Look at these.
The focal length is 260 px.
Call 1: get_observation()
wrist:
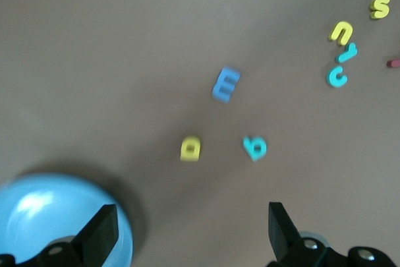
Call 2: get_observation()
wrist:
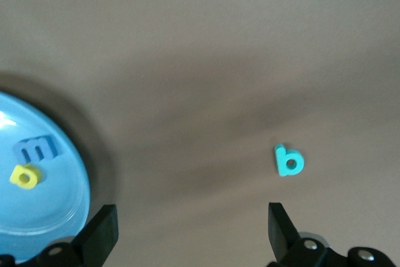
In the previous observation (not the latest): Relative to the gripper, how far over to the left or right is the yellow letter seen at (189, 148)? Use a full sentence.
Measured left/right from the fingertips, the yellow letter seen at (189, 148) sits 0.017 meters left.

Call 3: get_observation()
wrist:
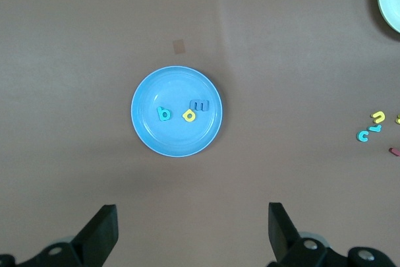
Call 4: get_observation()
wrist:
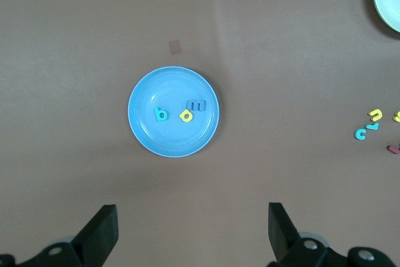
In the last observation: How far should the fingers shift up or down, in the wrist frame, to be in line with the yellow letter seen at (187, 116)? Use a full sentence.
Viewed through the wrist-mounted camera, the yellow letter seen at (187, 116) is displaced vertically from the gripper's boresight by 0.016 meters up.

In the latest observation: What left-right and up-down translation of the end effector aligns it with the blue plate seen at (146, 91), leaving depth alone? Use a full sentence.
The alignment correction needed for the blue plate seen at (146, 91) in the gripper's own frame is 0.132 meters left and 0.070 meters up.

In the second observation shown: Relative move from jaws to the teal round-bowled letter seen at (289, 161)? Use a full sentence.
The TCP reaches the teal round-bowled letter seen at (289, 161) after a tool-frame translation of 0.087 meters right, 0.006 meters up and 0.085 meters forward.

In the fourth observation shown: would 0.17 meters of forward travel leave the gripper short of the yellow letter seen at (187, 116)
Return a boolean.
True

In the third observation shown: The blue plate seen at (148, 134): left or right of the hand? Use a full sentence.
Compared with the jaws, the blue plate seen at (148, 134) is off to the left.

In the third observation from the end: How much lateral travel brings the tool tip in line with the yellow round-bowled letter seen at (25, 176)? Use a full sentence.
To line the gripper up with the yellow round-bowled letter seen at (25, 176), it needs to move 0.178 meters left.

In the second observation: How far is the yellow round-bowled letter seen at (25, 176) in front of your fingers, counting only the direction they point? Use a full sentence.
Along the tool axis, the yellow round-bowled letter seen at (25, 176) sits beyond the tool tip by 0.092 meters.

